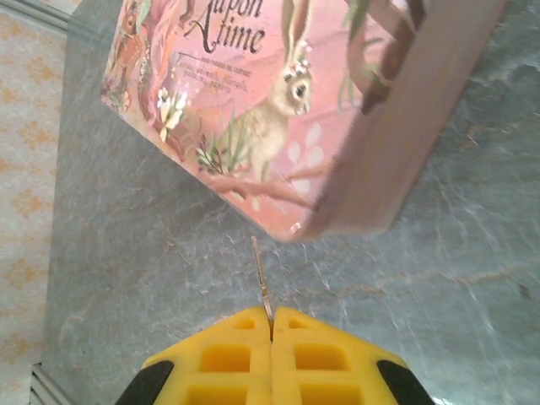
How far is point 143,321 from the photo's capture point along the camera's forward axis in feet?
1.21

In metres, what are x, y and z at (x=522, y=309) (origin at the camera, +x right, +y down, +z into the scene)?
(0.110, 0.048, 0.144)

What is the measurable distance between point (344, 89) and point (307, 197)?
4.1cm

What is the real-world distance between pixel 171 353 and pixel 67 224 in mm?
621

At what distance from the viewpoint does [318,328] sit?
77 mm

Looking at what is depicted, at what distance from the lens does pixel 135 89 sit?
0.23 metres

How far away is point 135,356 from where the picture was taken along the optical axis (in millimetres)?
376

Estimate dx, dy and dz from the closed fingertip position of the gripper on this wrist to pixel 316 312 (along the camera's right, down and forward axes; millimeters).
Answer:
(28, 39, 123)

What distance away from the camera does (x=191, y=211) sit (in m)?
0.32

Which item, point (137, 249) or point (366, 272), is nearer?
point (366, 272)

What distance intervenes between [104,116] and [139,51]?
31.7 centimetres

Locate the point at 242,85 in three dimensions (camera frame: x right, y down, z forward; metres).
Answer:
(-0.015, -0.054, 0.155)

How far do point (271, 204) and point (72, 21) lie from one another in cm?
76.2

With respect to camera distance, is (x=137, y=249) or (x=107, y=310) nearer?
(x=137, y=249)

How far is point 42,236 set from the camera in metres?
0.68

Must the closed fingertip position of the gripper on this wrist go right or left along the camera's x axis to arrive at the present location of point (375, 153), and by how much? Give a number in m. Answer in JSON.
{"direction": "right", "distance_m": 0.041}

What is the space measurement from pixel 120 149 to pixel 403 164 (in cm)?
40.3

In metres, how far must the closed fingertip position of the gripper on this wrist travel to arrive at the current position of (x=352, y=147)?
0.07

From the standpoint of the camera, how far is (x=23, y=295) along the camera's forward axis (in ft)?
2.13

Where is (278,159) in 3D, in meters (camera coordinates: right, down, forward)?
(0.002, -0.017, 0.136)

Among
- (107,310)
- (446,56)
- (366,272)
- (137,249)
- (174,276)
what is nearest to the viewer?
(446,56)

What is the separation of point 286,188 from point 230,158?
1.53 inches

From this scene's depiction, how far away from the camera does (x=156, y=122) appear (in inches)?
8.24

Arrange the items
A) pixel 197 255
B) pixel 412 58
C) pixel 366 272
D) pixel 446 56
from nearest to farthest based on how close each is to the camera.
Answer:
pixel 412 58
pixel 446 56
pixel 366 272
pixel 197 255

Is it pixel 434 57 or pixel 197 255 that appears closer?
pixel 434 57

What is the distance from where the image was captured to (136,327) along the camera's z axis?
0.38 meters

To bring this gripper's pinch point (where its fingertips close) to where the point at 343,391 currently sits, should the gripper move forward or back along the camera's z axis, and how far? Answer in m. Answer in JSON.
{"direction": "back", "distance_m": 0.034}
